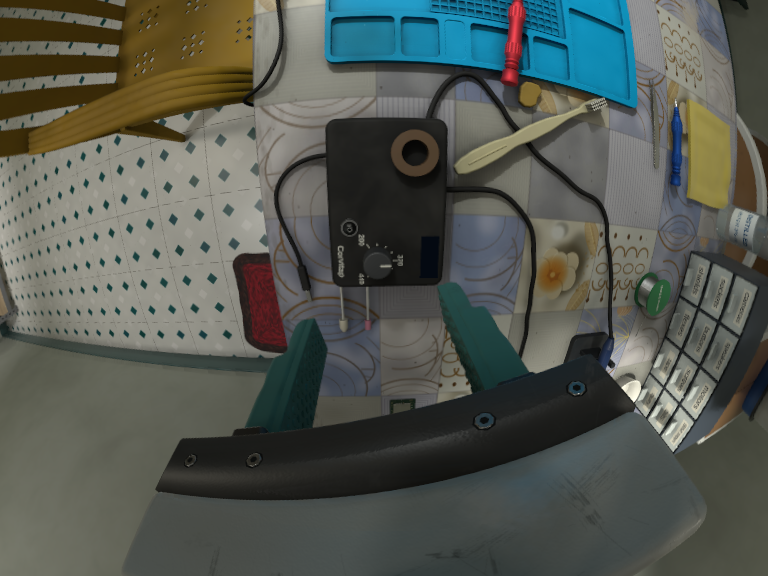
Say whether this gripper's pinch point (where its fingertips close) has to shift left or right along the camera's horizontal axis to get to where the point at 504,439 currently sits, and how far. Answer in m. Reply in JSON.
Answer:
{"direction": "right", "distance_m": 0.024}

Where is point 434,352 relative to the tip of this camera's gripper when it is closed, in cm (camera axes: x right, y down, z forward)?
(5.4, 5.2, 16.2)

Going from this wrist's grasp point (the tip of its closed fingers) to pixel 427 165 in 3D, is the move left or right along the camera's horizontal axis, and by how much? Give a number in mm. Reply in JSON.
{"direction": "right", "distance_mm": 32}

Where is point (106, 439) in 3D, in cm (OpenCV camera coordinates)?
(-94.1, 51.4, 65.9)

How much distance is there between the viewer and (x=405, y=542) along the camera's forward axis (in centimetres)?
3.6

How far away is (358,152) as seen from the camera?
20.3 centimetres

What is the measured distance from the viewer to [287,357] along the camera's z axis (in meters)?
0.119

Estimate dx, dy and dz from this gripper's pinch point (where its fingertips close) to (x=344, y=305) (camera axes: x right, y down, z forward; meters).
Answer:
(-0.035, 0.001, 0.137)

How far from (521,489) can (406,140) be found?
0.670 feet

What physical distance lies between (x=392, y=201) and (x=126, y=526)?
97.1 cm

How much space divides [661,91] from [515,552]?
43.1 cm

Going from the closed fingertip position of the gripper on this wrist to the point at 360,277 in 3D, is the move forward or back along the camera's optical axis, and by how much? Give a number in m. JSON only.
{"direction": "forward", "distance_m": 0.088}

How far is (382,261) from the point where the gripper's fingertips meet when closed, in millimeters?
78

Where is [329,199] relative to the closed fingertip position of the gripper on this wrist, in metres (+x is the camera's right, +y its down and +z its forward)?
(-0.037, -0.079, 0.064)

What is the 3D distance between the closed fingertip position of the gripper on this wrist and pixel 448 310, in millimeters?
41

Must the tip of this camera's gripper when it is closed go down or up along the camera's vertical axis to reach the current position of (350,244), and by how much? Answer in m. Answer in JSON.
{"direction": "up", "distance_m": 0.048}

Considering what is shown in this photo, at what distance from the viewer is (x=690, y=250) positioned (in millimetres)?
277

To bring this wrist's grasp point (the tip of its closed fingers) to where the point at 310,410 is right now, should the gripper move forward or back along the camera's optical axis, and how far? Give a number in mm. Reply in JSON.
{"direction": "back", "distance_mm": 41}

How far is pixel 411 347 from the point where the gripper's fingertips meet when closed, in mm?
167

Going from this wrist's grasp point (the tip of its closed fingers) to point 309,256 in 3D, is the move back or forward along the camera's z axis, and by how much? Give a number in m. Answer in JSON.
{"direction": "forward", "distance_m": 0.117}
